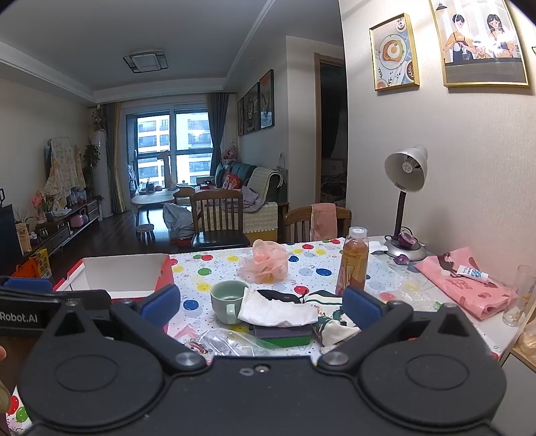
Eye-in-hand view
- Suppose a toss meant for the pale green cup hit the pink packet at (466,294) instead. Did it go wide to the right or left of the target, as seen by the camera?
- right
- Suppose a tracker confused the two and placed the pale green cup at the pink packet at (466,294)'s location. In the image, is its error toward the left or right?
- right
